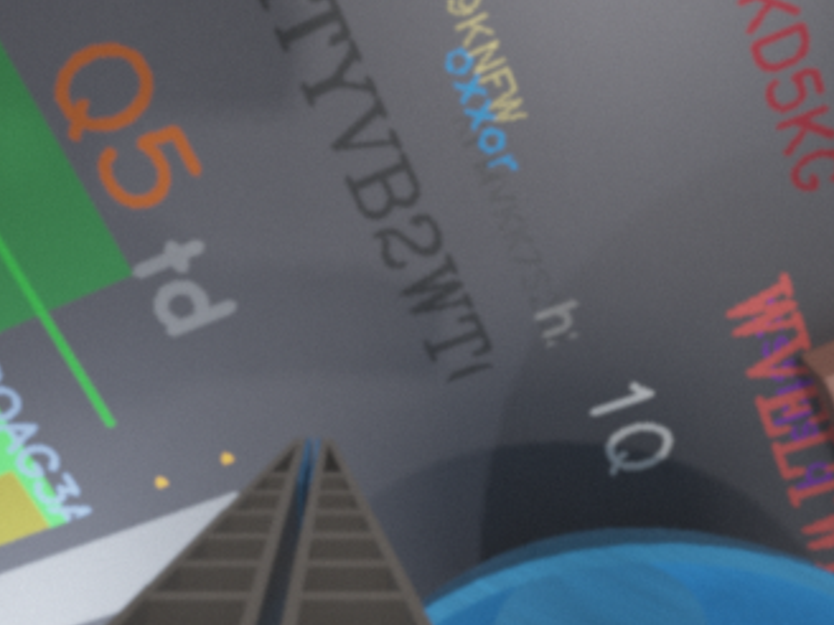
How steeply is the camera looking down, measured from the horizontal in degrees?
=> around 66 degrees
